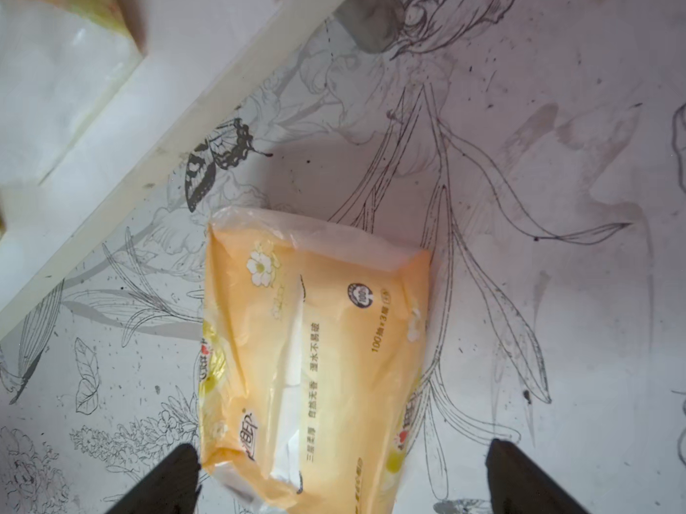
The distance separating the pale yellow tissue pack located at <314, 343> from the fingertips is 52 millimetres.
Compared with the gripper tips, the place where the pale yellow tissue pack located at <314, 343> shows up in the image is higher.
